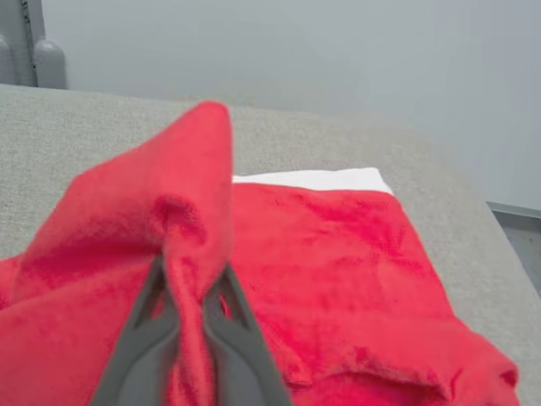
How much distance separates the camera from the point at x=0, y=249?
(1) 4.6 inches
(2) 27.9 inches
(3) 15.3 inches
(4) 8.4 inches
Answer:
(4)
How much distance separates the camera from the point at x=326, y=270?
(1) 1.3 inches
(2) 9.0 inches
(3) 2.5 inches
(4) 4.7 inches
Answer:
(2)
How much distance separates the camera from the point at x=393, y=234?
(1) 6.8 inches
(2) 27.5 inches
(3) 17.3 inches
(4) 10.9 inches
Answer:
(4)
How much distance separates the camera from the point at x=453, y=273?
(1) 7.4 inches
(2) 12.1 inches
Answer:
(2)
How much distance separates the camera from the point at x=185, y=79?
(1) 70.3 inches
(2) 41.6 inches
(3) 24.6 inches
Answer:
(3)
